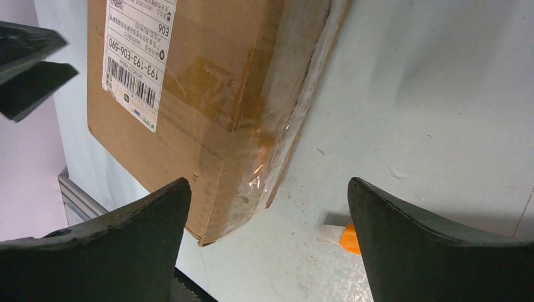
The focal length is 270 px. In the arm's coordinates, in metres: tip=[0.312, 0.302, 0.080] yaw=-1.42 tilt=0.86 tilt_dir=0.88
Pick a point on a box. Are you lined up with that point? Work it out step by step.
Box: pixel (245, 50)
Spot straight below the gripper: (327, 153)
Gap right in the picture ≈ -0.002 m
Gap up in the picture ≈ 0.069 m
Picture right, in the arm's axes = (cos(yaw), sin(yaw)) = (cos(-1.42), sin(-1.42)) = (0.150, -0.989)
Picture up, in the arm's axes = (-sin(yaw), cos(yaw)) = (0.989, 0.150)
Move = gap right × picture right + gap up × picture up = -0.002 × (0.150, -0.989) + 0.069 × (0.989, 0.150) = (0.068, 0.012) m
Target = tip + move = (0.312, 0.302) + (0.068, 0.012) = (0.380, 0.314) m
Length of the move = √(0.068² + 0.012²) = 0.069 m
Lined up (within 0.02 m)? 0.069 ≥ 0.02, so no
